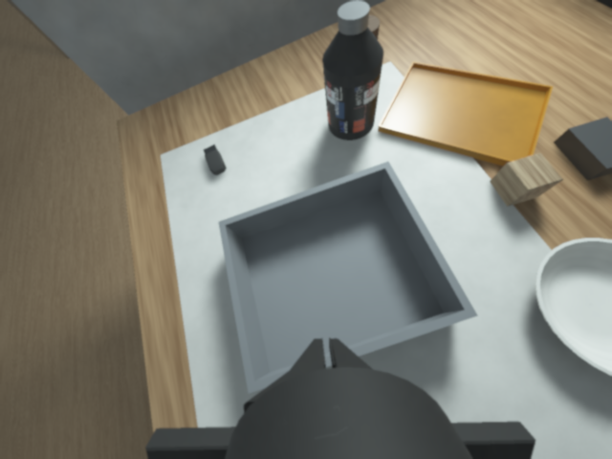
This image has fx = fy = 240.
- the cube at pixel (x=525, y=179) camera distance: 0.248 m
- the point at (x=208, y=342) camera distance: 0.270 m
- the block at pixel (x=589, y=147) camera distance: 0.265 m
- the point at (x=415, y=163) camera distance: 0.316 m
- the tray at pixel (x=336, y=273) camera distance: 0.274 m
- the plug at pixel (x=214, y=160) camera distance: 0.353 m
